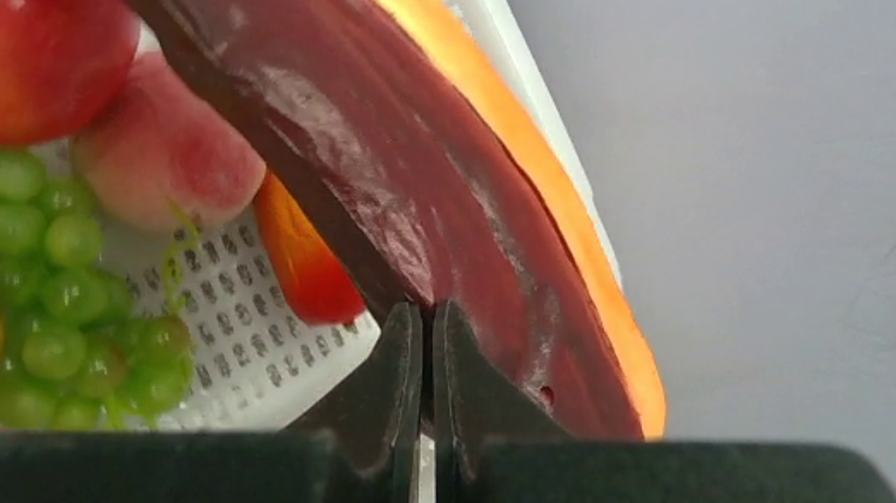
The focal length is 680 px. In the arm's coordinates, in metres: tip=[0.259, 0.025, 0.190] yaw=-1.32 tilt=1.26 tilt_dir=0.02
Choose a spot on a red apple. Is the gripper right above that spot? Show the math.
Red apple: at (11, 47)
Spot straight below the gripper: (430, 317)
Gap right in the image ≈ -0.088 m
Gap up in the image ≈ 0.075 m
Image right, in the arm's axes = (cos(yaw), sin(yaw)) = (cos(-1.32), sin(-1.32)) = (0.248, -0.969)
Image up, in the arm's axes = (-sin(yaw), cos(yaw)) = (0.969, 0.248)
Move = gap right × image right + gap up × image up = -0.088 × (0.248, -0.969) + 0.075 × (0.969, 0.248) = (0.051, 0.104) m
Target = tip + move = (0.259, 0.025) + (0.051, 0.104) = (0.310, 0.129) m
Distance to move = √(0.051² + 0.104²) = 0.116 m
Lined up (within 0.02 m)? 0.116 ≥ 0.02, so no
